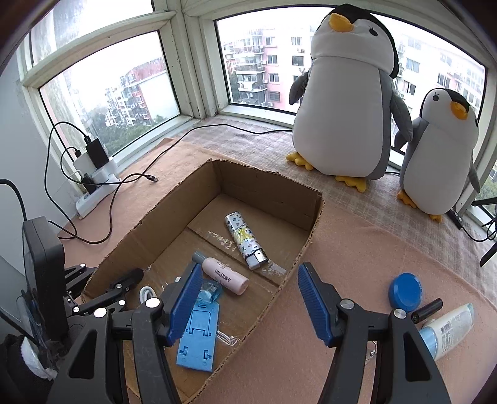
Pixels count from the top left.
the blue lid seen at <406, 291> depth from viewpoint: 15.5cm
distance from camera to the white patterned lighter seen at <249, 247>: 21.5cm
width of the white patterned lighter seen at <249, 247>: 2.2cm
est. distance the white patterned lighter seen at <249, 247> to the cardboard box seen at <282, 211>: 6.5cm
